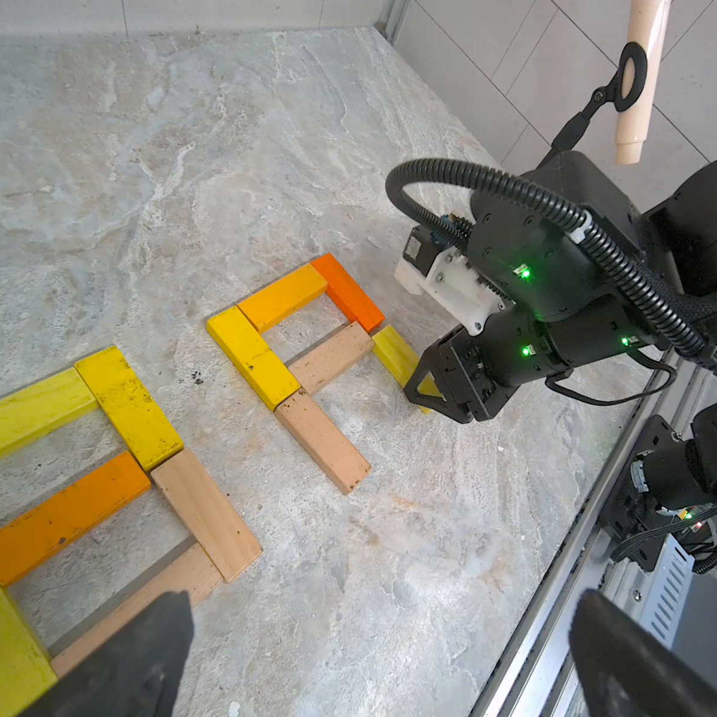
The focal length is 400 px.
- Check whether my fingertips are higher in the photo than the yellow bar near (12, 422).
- no
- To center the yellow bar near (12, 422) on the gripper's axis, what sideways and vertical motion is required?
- 0.234 m left, 0.051 m down
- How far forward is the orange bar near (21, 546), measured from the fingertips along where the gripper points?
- 0.103 m
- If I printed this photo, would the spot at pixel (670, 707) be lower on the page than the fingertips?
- yes
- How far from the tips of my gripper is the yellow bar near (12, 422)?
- 0.284 m
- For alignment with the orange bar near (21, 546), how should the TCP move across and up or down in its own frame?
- 0.207 m left, 0.098 m down
